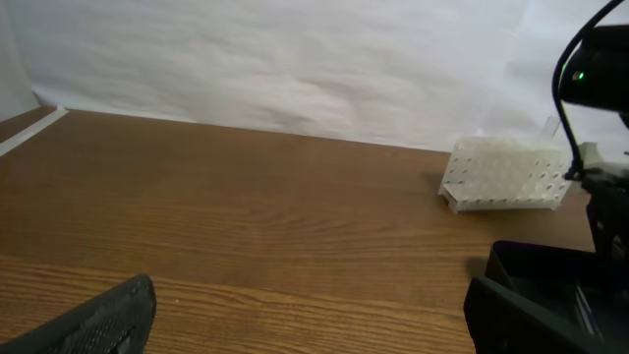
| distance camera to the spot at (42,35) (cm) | 59 |
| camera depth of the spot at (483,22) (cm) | 52 |
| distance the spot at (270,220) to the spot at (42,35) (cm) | 58 |
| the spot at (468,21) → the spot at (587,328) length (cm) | 46 |
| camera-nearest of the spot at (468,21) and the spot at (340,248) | spot at (340,248) |
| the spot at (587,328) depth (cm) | 30 |
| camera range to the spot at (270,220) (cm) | 40 |
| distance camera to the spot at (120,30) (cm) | 57 |
